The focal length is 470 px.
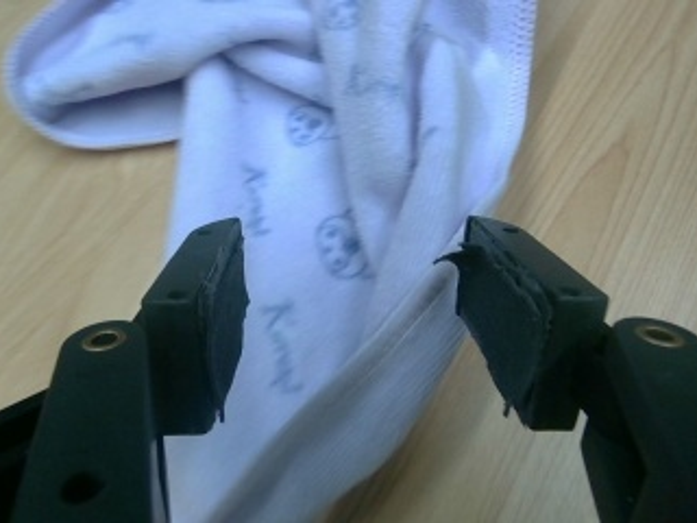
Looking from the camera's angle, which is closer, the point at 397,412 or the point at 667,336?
the point at 667,336

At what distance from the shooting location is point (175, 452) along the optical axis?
0.121m

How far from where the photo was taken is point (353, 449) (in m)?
0.097

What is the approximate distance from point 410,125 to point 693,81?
11.7 cm

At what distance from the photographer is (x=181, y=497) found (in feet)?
0.378

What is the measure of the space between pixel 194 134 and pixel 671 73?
0.580ft

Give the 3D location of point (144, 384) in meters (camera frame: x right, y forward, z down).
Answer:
(-0.028, 0.062, 0.017)

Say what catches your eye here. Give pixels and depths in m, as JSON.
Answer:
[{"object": "twisted cloth", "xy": [338, 219], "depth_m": 0.158}]

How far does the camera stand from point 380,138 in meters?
0.140

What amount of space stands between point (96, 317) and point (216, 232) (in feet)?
0.265

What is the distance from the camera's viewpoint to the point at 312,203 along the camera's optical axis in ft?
0.529

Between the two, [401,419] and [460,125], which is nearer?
[401,419]

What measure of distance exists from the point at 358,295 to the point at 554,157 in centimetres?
8.6

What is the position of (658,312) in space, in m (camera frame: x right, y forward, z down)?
(0.089, 0.141, 0.015)

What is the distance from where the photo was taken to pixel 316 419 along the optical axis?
0.314 ft

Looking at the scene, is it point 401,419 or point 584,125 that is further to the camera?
point 584,125

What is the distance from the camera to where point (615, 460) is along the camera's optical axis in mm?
69

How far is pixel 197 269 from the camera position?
8.4 centimetres
